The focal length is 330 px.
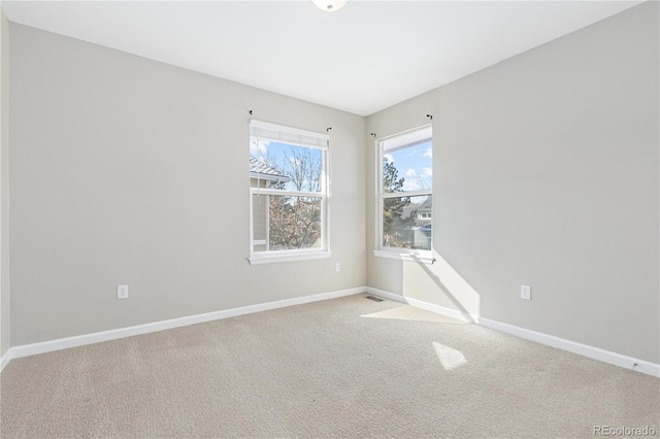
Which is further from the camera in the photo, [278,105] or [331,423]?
[278,105]

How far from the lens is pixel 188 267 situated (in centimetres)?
321

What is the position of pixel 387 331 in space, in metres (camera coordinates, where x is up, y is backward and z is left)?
(-1.04, -3.06, -0.53)

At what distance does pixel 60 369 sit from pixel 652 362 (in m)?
4.01

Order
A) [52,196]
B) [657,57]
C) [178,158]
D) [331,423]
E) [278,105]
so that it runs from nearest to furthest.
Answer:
[331,423] → [657,57] → [52,196] → [178,158] → [278,105]

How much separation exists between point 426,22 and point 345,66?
902 millimetres

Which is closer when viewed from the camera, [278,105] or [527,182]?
[527,182]

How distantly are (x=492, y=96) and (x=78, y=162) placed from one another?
145 inches

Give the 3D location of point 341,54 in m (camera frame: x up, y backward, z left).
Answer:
(1.47, -2.92, -0.11)

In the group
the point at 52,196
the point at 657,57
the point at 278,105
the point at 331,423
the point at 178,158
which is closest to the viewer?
the point at 331,423

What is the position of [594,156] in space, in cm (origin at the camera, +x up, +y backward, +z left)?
(47, -246, -197)

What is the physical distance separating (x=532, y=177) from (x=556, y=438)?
1.99m

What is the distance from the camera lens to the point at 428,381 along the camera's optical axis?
2113 mm

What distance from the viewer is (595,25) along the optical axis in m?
2.44

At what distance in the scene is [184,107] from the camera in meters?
3.20

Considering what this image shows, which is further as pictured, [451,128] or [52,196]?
[451,128]

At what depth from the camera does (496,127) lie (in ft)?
10.1

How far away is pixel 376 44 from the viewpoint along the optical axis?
276 cm

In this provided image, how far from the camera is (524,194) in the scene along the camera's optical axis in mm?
2877

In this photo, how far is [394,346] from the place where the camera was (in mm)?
2695

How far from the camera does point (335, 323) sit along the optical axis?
3.29 metres

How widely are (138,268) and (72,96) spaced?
151 centimetres

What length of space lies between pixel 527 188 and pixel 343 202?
7.15 feet
